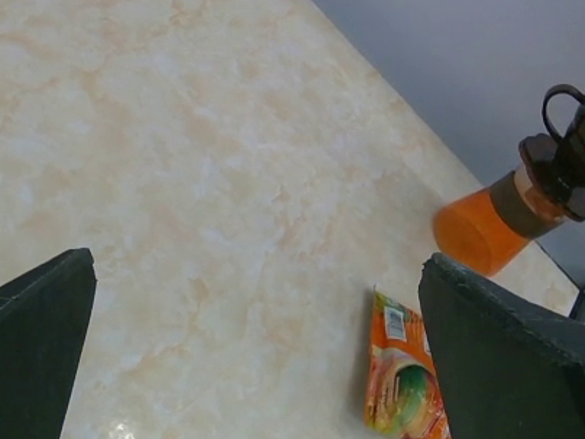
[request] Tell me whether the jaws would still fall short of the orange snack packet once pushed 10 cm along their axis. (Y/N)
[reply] N.
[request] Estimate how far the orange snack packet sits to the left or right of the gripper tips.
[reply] Should be 12 cm right.
